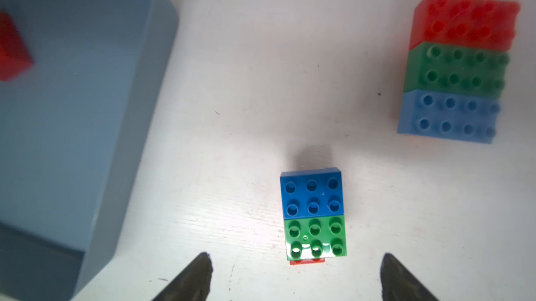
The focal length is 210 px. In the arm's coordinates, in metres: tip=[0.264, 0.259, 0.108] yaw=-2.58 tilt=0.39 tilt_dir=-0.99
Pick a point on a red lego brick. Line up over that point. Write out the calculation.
Red lego brick: pixel (472, 22)
Where the gripper would land: (293, 212)
Error right in the image ≈ 0.127 m
Error up in the image ≈ 0.131 m
Image right, in the arm's axes = (cos(yaw), sin(yaw)) = (cos(-2.58), sin(-2.58)) = (-0.846, -0.533)
Image up, in the arm's axes = (-sin(yaw), cos(yaw)) = (0.533, -0.846)
Move = error right × image right + error up × image up = 0.127 × (-0.846, -0.533) + 0.131 × (0.533, -0.846) = (-0.038, -0.179) m
Goal = tip + move = (0.264, 0.259) + (-0.038, -0.179) = (0.226, 0.080) m
Distance to move = √((-0.038)² + (-0.179)²) = 0.183 m
Lined up already (within 0.02 m)? 0.183 ≥ 0.02, so no
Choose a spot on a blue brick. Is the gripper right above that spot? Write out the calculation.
Blue brick: pixel (311, 190)
Where the gripper would land: (293, 212)
Error right in the image ≈ 0.014 m
Error up in the image ≈ 0.016 m
Image right, in the arm's axes = (cos(yaw), sin(yaw)) = (cos(-2.58), sin(-2.58)) = (-0.846, -0.533)
Image up, in the arm's axes = (-sin(yaw), cos(yaw)) = (0.533, -0.846)
Move = error right × image right + error up × image up = 0.014 × (-0.846, -0.533) + 0.016 × (0.533, -0.846) = (-0.003, -0.021) m
Goal = tip + move = (0.264, 0.259) + (-0.003, -0.021) = (0.261, 0.238) m
Distance to move = √((-0.003)² + (-0.021)²) = 0.021 m
Lined up (within 0.02 m)? 0.021 ≥ 0.02, so no
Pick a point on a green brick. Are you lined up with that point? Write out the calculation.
Green brick: pixel (443, 68)
Where the gripper would land: (293, 212)
Error right in the image ≈ 0.109 m
Error up in the image ≈ 0.102 m
Image right, in the arm's axes = (cos(yaw), sin(yaw)) = (cos(-2.58), sin(-2.58)) = (-0.846, -0.533)
Image up, in the arm's axes = (-sin(yaw), cos(yaw)) = (0.533, -0.846)
Move = error right × image right + error up × image up = 0.109 × (-0.846, -0.533) + 0.102 × (0.533, -0.846) = (-0.038, -0.144) m
Goal = tip + move = (0.264, 0.259) + (-0.038, -0.144) = (0.226, 0.115) m
Distance to move = √((-0.038)² + (-0.144)²) = 0.149 m
Lined up (within 0.02 m)? 0.149 ≥ 0.02, so no
